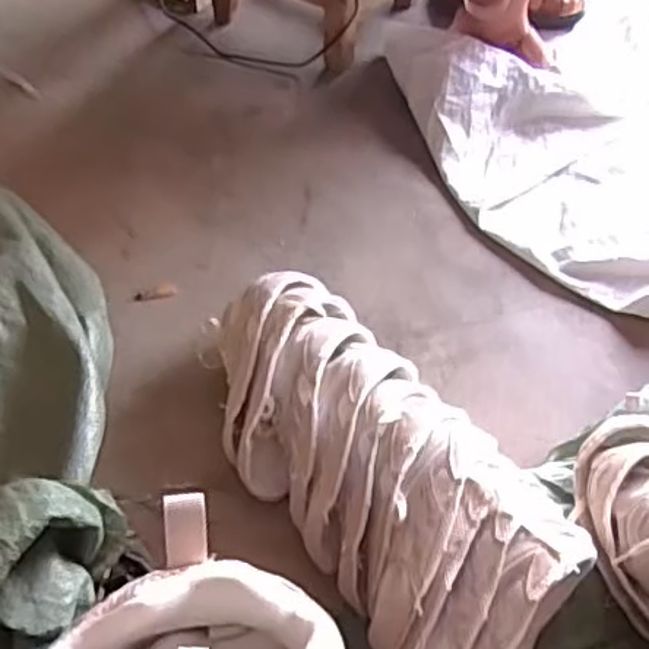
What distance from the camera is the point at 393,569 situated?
733 mm

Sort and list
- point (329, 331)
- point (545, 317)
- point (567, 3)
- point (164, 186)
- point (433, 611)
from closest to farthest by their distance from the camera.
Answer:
point (433, 611), point (329, 331), point (545, 317), point (164, 186), point (567, 3)

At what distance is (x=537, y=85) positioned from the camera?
1227mm

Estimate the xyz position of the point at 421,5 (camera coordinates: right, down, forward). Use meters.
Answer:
(0.176, -0.570, 1.464)

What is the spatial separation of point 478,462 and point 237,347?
0.307 m

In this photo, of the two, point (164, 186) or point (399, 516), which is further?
point (164, 186)

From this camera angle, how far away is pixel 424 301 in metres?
1.060

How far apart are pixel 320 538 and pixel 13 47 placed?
100.0 centimetres

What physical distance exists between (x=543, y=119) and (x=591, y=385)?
46.6 centimetres

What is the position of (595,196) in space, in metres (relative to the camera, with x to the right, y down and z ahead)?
(0.395, -0.186, 1.165)

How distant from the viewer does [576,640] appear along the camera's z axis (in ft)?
2.513

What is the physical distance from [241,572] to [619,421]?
0.628 meters

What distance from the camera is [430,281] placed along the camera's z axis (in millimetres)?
1079

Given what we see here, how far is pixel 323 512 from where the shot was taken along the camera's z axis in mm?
802

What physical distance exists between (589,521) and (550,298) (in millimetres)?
361

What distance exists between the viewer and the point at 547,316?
1.055 metres

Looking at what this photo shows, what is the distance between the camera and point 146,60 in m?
1.350

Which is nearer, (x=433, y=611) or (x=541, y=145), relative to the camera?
(x=433, y=611)

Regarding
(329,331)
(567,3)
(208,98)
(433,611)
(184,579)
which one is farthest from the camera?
(567,3)

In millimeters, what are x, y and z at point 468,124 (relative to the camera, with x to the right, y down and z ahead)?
(220, -302, 1233)

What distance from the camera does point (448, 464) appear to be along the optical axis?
0.755m

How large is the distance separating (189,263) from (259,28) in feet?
1.791

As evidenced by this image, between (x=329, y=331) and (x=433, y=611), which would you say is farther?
(x=329, y=331)
